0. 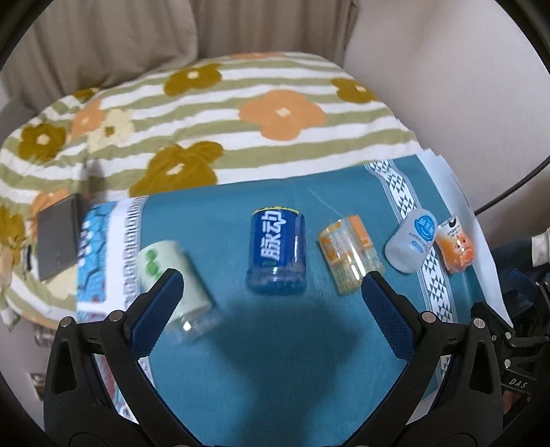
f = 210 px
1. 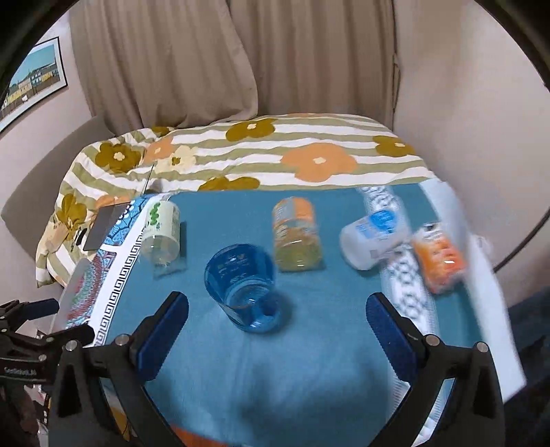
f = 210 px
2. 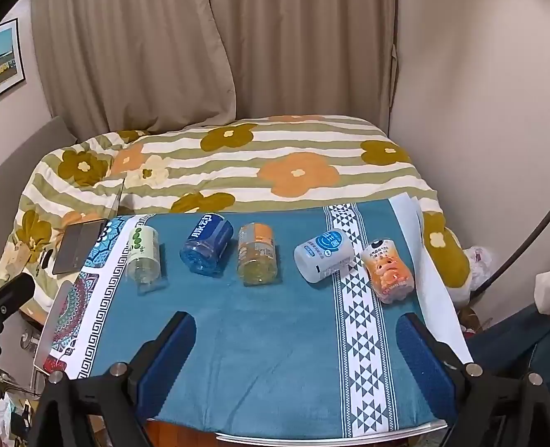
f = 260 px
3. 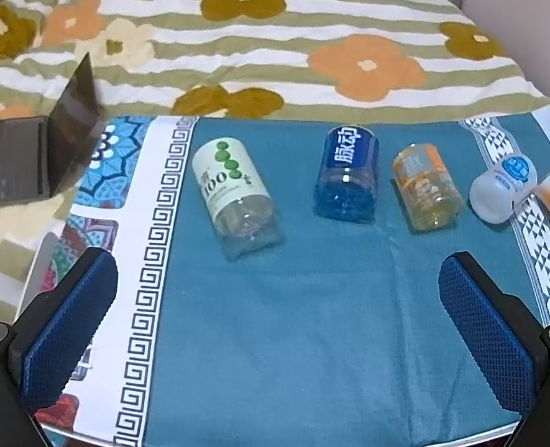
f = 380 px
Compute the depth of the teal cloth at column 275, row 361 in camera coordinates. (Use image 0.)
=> Around 7.9 inches.
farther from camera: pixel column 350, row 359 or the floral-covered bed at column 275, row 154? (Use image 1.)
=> That's the floral-covered bed at column 275, row 154.
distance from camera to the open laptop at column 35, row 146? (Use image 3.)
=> Depth: 28.2 inches.
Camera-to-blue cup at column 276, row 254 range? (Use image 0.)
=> Approximately 7.9 inches.
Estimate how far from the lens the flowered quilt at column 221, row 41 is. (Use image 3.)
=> 35.9 inches from the camera.
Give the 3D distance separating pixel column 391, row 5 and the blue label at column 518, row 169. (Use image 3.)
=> roughly 36.4 inches
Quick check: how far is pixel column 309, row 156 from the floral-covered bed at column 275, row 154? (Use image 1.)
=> They're about 5.4 inches apart.
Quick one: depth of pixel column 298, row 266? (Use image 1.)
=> I'd estimate 10.4 inches.
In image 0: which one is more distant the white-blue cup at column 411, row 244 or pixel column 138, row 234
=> I think pixel column 138, row 234.
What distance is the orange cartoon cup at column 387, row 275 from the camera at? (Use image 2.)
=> Close to 12.4 inches.
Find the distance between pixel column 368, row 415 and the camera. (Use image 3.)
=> That's 11.6 inches.
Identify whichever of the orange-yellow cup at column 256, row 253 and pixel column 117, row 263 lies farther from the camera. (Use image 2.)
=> Pixel column 117, row 263 sits farther back.
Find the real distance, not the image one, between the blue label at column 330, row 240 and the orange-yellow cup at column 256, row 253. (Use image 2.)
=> The distance is about 4.2 inches.
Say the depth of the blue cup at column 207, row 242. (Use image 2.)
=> The camera is 15.1 inches from the blue cup at column 207, row 242.
